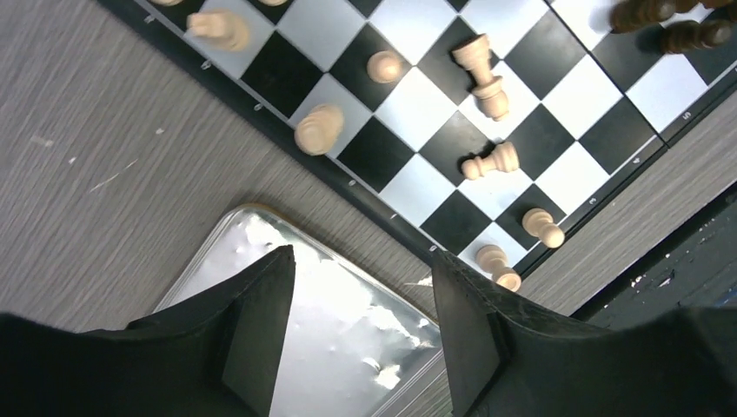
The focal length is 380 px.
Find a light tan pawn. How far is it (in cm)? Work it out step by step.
Position in the image: (492, 261)
Endpoints: (481, 249), (519, 287)
Span in the image = √((519 − 481)² + (287 − 249)²) = 54 px
Real span ≈ 3.2 cm
Distance = focal length × real span ÷ span in the image = 380 × 3.2 ÷ 54 = 22.5 cm
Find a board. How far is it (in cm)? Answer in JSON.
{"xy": [607, 99], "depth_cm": 19.9}
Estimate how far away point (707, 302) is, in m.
0.27
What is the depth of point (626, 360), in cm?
4.3
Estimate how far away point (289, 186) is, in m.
0.23
